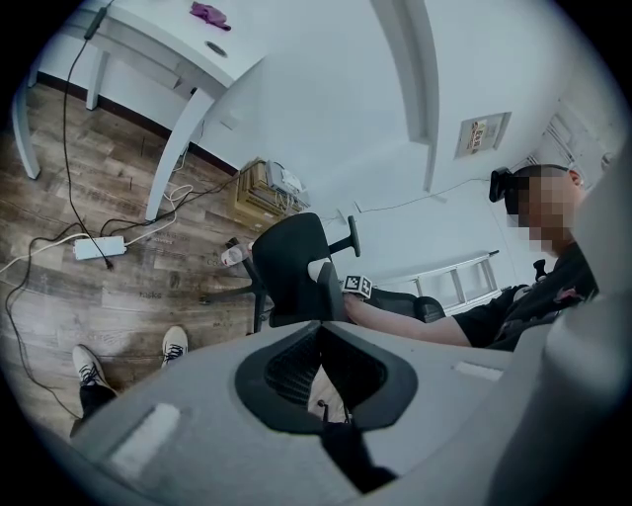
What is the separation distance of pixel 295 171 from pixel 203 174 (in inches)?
25.72

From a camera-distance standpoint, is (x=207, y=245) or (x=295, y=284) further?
(x=207, y=245)

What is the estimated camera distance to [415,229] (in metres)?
1.382

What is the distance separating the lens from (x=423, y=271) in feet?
4.223

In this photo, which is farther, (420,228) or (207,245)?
(420,228)

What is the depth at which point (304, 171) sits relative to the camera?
42.63 inches

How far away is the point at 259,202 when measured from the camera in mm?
931

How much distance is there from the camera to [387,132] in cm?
83.1

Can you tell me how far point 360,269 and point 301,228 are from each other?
1142mm

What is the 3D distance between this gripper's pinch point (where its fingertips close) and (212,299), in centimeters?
78.2

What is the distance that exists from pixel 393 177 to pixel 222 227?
1.436m

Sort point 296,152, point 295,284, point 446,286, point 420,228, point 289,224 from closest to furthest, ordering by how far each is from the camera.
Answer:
point 295,284 → point 289,224 → point 296,152 → point 446,286 → point 420,228

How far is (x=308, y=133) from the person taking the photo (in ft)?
2.659

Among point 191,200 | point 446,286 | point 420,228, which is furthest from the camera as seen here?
point 420,228

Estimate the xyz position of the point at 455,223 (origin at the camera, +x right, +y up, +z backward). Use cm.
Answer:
(140.7, 24.9, -119.6)

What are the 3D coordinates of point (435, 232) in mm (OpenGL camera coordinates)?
(1198, 158, -1283)

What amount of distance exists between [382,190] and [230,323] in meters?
1.620

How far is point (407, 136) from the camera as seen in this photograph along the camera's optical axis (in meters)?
0.851

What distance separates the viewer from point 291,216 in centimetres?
65.2

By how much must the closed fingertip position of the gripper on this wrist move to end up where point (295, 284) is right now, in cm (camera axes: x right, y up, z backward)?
(-8.6, -7.4, -41.2)

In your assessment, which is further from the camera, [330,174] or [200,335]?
[330,174]

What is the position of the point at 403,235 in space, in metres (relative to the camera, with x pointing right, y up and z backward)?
(0.890, 0.131, -1.431)

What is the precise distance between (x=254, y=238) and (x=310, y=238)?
58.5 cm

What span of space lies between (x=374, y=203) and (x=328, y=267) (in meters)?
1.411

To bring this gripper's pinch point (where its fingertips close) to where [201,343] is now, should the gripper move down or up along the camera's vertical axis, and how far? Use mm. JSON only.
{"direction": "down", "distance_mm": 413}

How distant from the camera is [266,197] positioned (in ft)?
3.007

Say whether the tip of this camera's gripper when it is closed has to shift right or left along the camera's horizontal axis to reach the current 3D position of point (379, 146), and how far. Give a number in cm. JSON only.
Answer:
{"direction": "right", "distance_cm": 45.0}
